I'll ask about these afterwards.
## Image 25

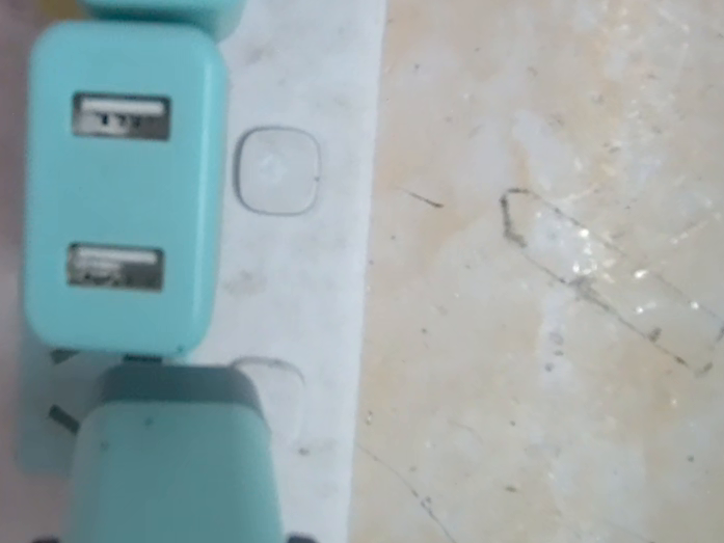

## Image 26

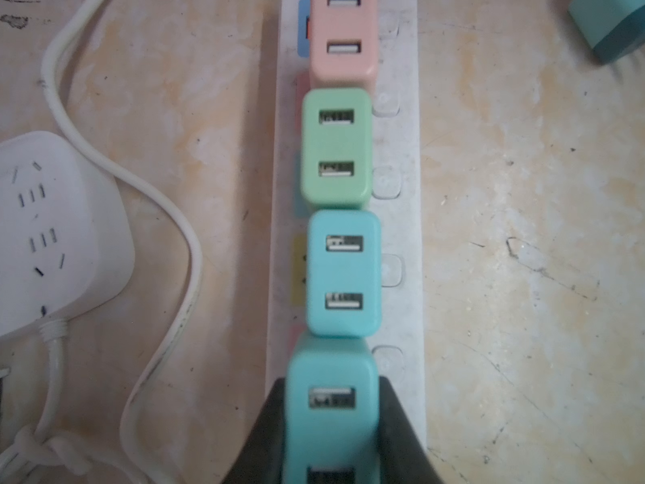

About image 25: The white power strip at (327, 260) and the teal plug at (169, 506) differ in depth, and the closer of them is the teal plug.
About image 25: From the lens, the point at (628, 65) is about 17 centimetres away.
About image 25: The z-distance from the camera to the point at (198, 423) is 9 centimetres.
